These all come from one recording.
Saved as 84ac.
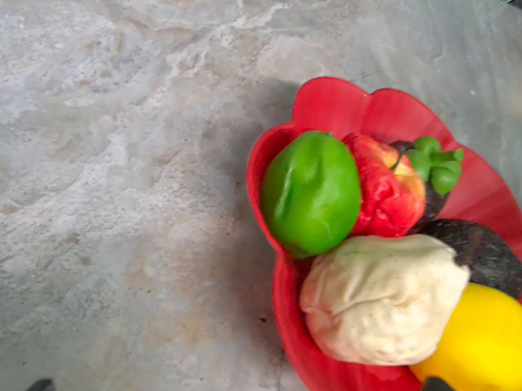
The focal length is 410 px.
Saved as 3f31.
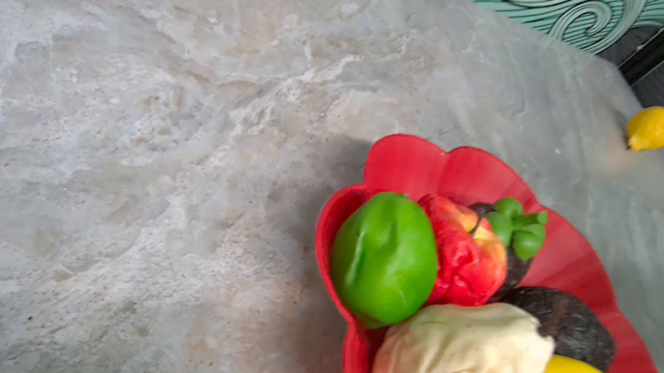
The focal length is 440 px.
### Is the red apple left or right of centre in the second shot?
right

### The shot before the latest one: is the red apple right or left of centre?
right

